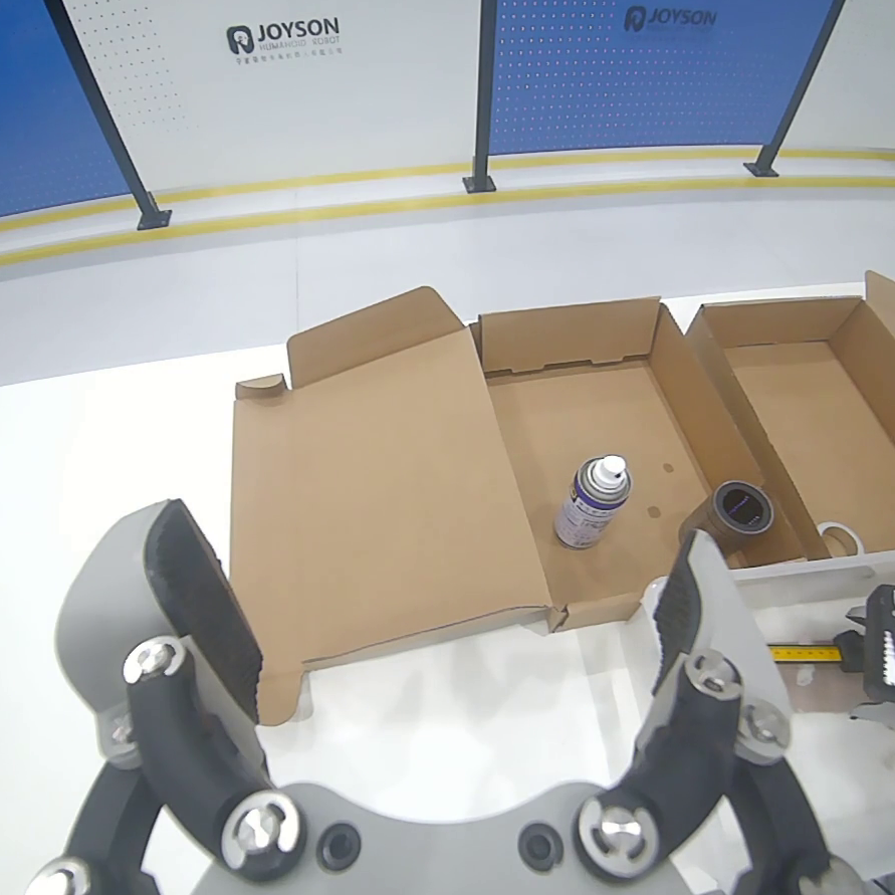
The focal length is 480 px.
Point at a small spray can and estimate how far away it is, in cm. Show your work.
Position in the image: (603, 484)
Opposite edges: (571, 488), (615, 513)
Size in pixels = sqrt((615 - 571)**2 + (513 - 488)**2) = 51 px
Physical size ~ 3.9 cm
Distance = focal length * physical size / size in pixels = 480 * 3.9 / 51 = 36.7 cm
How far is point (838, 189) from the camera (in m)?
2.148
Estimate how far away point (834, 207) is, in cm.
207.4
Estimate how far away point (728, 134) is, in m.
2.149
